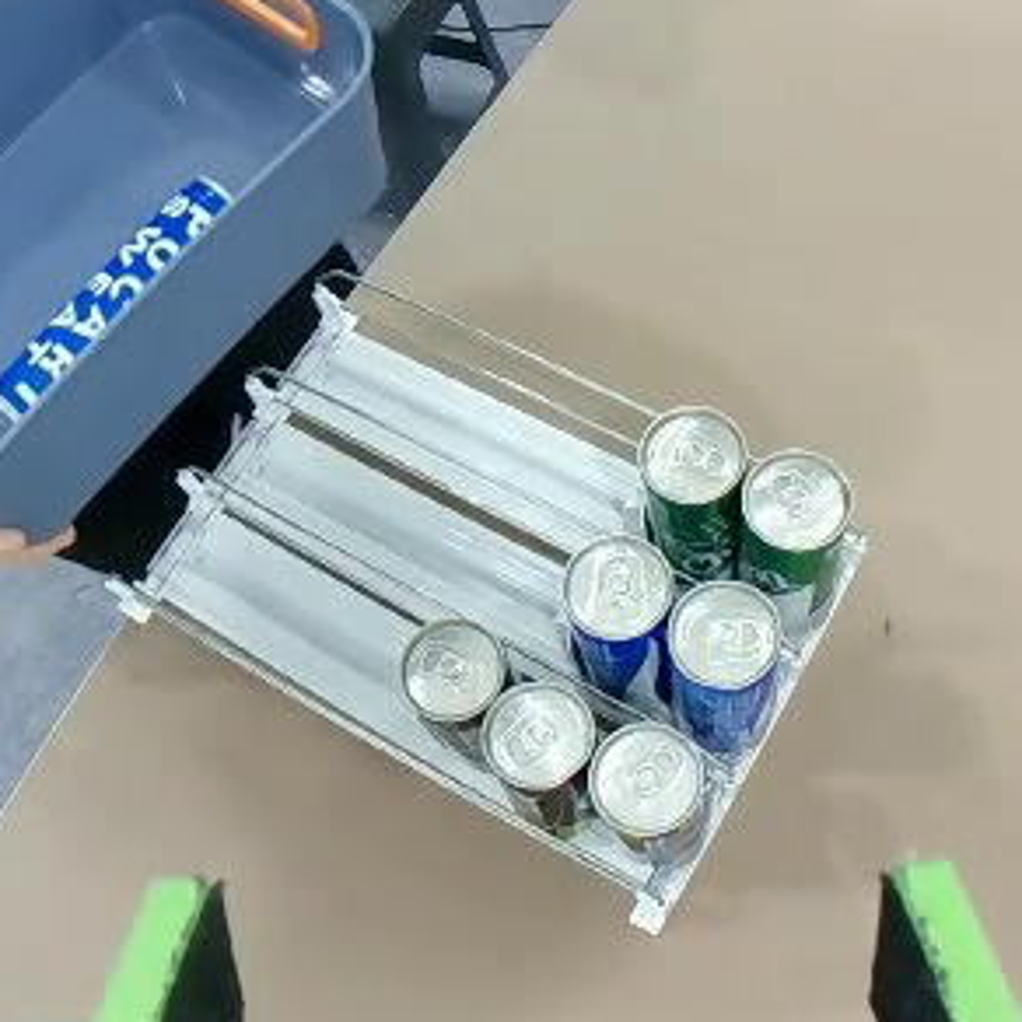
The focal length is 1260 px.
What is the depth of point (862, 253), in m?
0.798
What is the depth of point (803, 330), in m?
0.779
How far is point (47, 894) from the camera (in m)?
0.689
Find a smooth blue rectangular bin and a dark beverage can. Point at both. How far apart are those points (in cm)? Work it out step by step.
Smooth blue rectangular bin: pixel (120, 155), depth ≈ 64.0 cm
Dark beverage can: pixel (719, 621), depth ≈ 56.1 cm
Offset across the image ≈ 39.3 cm
Depth offset = 64.0 - 56.1 = 7.9 cm
Straight-line distance = √(offset across the image² + depth offset²) = √(39.3² + 7.9²) = 40.1 cm
